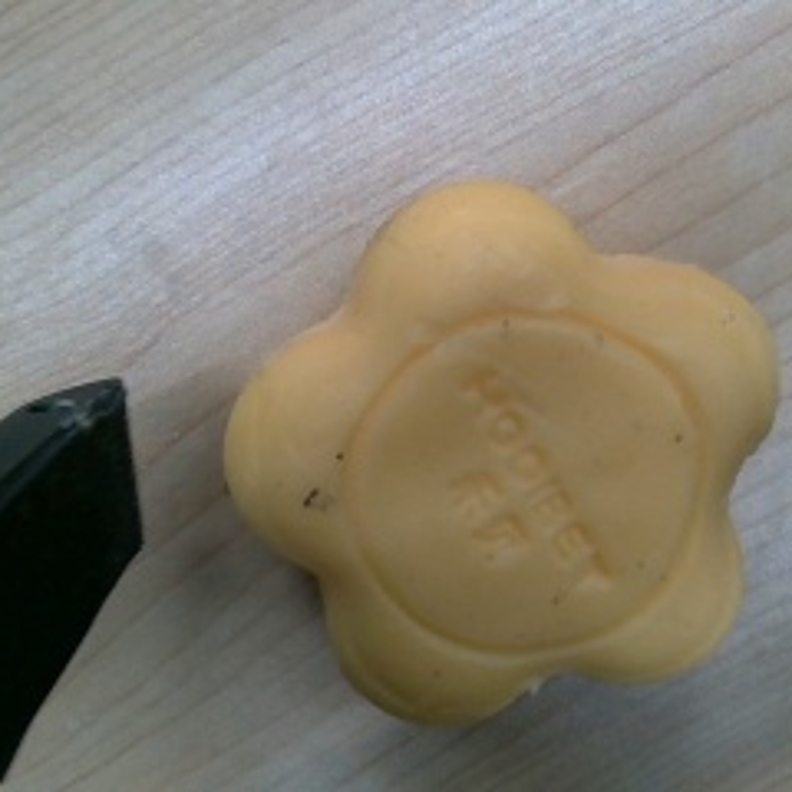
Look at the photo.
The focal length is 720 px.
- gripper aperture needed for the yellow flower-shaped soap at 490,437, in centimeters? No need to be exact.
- 6 cm wide.
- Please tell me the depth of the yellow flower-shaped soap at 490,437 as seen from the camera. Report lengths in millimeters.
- Approximately 78 mm.
